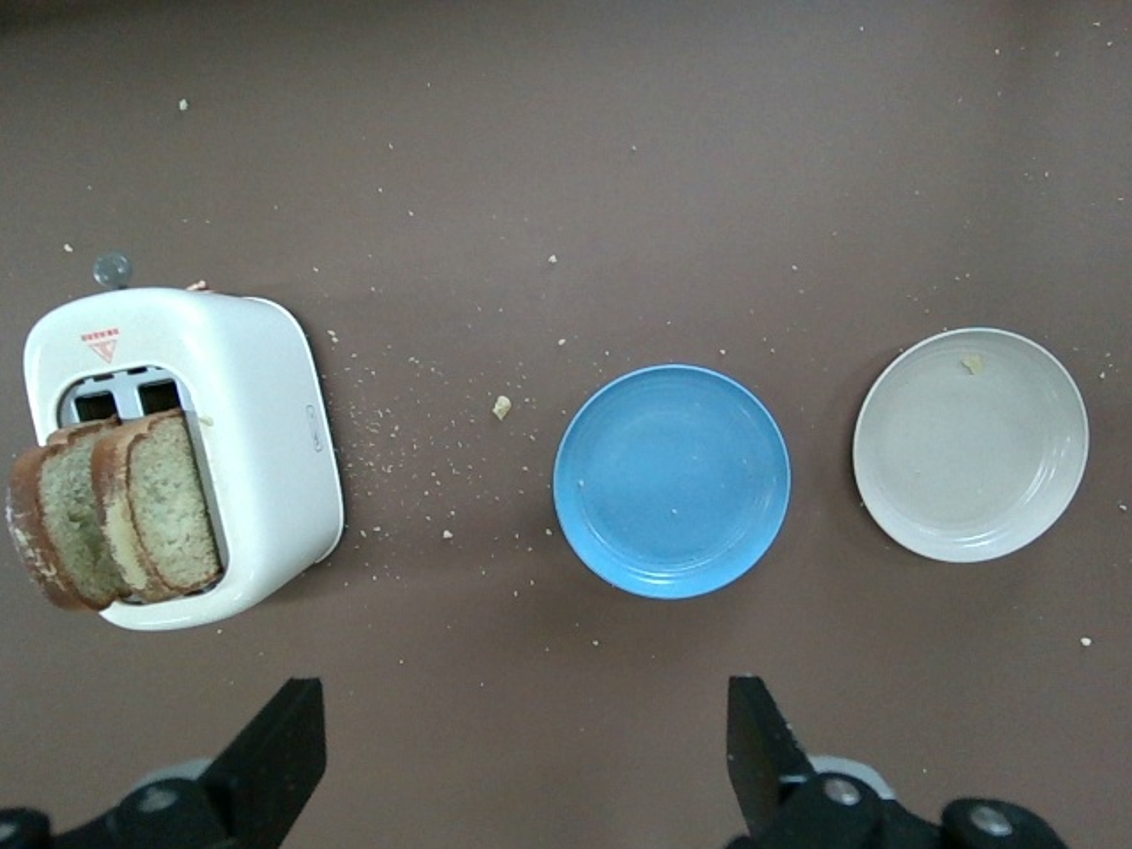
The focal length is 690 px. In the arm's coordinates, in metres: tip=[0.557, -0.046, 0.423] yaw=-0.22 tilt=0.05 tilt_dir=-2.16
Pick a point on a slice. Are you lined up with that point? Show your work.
Slice: pixel (144, 467)
Going straight down, the gripper lands at: (569, 441)
Gap right in the image ≈ -0.235 m
Gap up in the image ≈ 0.017 m (as if seen from straight overhead; perspective puts the point's pixel below the landing spot)
Image right, in the arm's axes = (cos(yaw), sin(yaw)) = (cos(-0.22), sin(-0.22)) = (0.976, -0.218)
Image up, in the arm's axes = (-sin(yaw), cos(yaw)) = (0.218, 0.976)
Move = gap right × image right + gap up × image up = -0.235 × (0.976, -0.218) + 0.017 × (0.218, 0.976) = (-0.226, 0.068) m
Target = tip + move = (0.557, -0.046) + (-0.226, 0.068) = (0.331, 0.022) m
Distance to move = √((-0.226)² + 0.068²) = 0.236 m
Lined up (within 0.02 m)? 0.236 ≥ 0.02, so no
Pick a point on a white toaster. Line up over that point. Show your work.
White toaster: pixel (131, 352)
Going straight down, the gripper lands at: (569, 441)
Gap right in the image ≈ -0.267 m
Gap up in the image ≈ 0.081 m
Image right, in the arm's axes = (cos(yaw), sin(yaw)) = (cos(-0.22), sin(-0.22)) = (0.976, -0.218)
Image up, in the arm's axes = (-sin(yaw), cos(yaw)) = (0.218, 0.976)
Move = gap right × image right + gap up × image up = -0.267 × (0.976, -0.218) + 0.081 × (0.218, 0.976) = (-0.243, 0.137) m
Target = tip + move = (0.557, -0.046) + (-0.243, 0.137) = (0.314, 0.091) m
Distance to move = √((-0.243)² + 0.137²) = 0.279 m
Lined up to begin with (within 0.02 m)? 0.279 ≥ 0.02, so no
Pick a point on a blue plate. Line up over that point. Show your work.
Blue plate: pixel (674, 464)
Going straight down, the gripper lands at: (569, 441)
Gap right in the image ≈ 0.089 m
Gap up in the image ≈ -0.024 m
Image right, in the arm's axes = (cos(yaw), sin(yaw)) = (cos(-0.22), sin(-0.22)) = (0.976, -0.218)
Image up, in the arm's axes = (-sin(yaw), cos(yaw)) = (0.218, 0.976)
Move = gap right × image right + gap up × image up = 0.089 × (0.976, -0.218) + (-0.024) × (0.218, 0.976) = (0.082, -0.043) m
Target = tip + move = (0.557, -0.046) + (0.082, -0.043) = (0.639, -0.089) m
Distance to move = √(0.082² + (-0.043)²) = 0.093 m
Lined up to begin with (within 0.02 m)? 0.093 ≥ 0.02, so no
